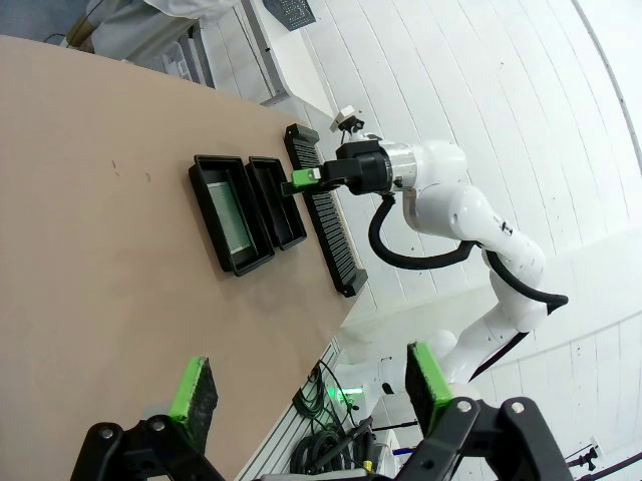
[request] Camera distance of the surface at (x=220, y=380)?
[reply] Depth: 44.3 centimeters.
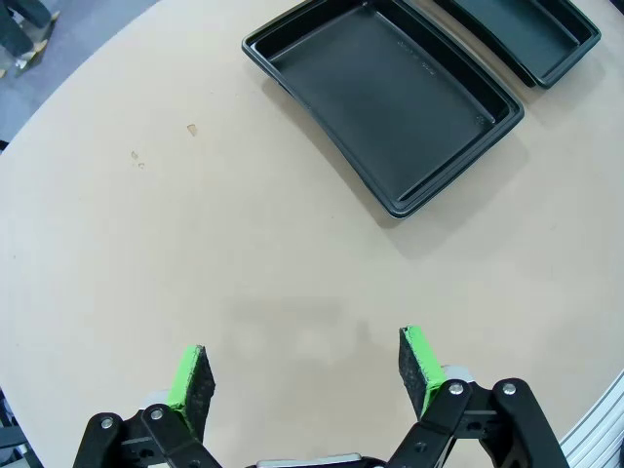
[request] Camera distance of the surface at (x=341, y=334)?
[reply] Depth: 24.1 centimeters.
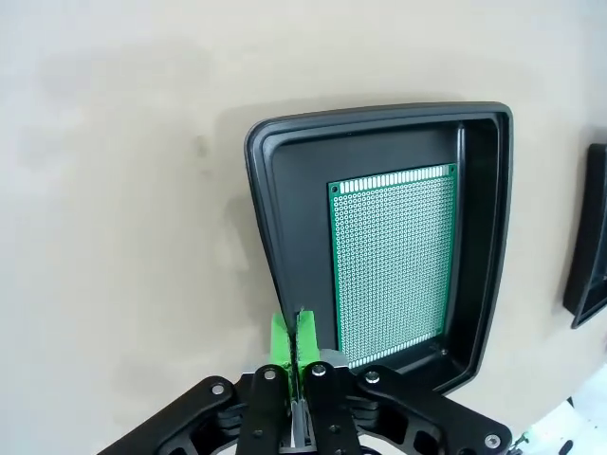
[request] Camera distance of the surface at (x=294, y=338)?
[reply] Depth: 13.2 centimeters.
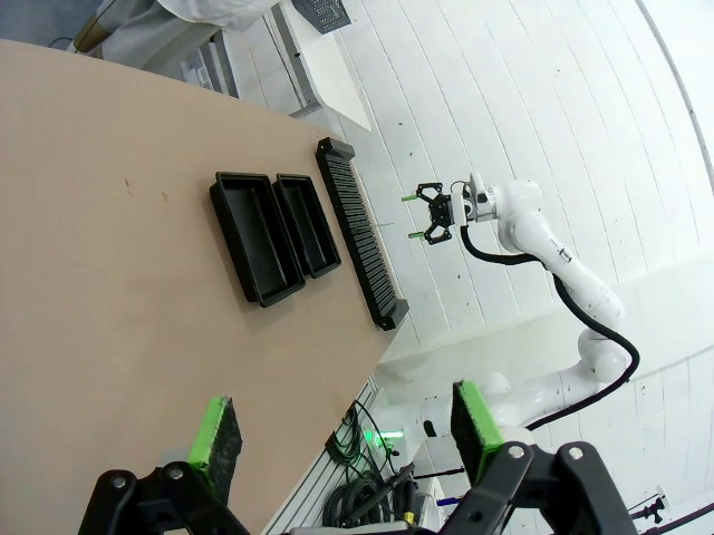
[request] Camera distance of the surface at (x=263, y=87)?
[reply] Depth: 221.5 centimeters.
